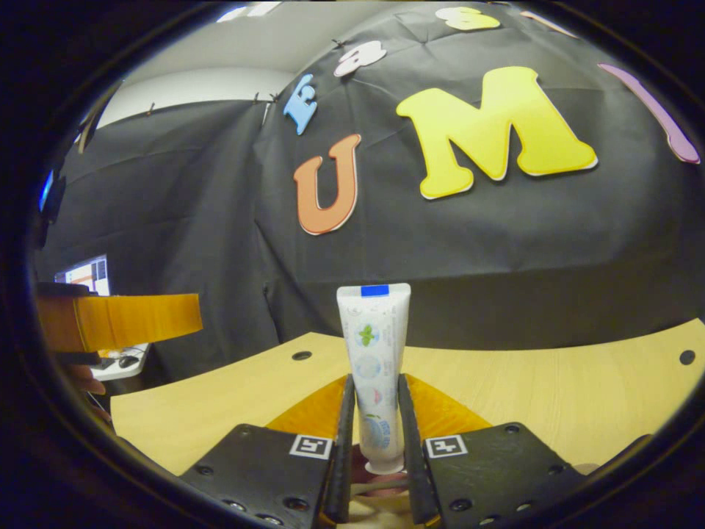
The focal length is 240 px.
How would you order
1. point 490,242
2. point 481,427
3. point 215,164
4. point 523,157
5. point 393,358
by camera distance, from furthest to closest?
point 215,164 > point 490,242 > point 523,157 > point 393,358 > point 481,427

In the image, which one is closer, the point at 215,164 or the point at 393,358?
the point at 393,358

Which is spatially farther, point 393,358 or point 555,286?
point 555,286

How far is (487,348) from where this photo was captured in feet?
1.609

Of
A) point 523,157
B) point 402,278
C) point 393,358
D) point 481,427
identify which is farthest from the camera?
point 402,278

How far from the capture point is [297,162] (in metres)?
0.808

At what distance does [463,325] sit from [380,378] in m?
0.483

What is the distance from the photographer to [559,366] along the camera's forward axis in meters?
0.307

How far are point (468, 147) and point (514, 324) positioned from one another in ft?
1.523

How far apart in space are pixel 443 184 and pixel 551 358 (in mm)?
508

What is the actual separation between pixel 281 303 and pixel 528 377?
84.1cm

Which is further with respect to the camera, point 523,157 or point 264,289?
point 264,289

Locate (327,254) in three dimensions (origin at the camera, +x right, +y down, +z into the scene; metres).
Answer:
(-0.079, -0.037, 0.759)

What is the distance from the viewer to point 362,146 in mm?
633

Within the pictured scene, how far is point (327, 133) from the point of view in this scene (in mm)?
709

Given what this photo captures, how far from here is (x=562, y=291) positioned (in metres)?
0.356

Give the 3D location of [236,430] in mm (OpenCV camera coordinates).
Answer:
(-47, 69, 62)

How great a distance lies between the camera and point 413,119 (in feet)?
1.652

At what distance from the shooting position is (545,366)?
329 mm

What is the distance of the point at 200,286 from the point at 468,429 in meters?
0.983

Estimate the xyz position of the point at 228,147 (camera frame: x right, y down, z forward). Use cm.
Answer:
(-54.6, -58.9, 83.6)

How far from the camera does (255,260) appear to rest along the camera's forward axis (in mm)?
936

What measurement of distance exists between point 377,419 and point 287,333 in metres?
0.855
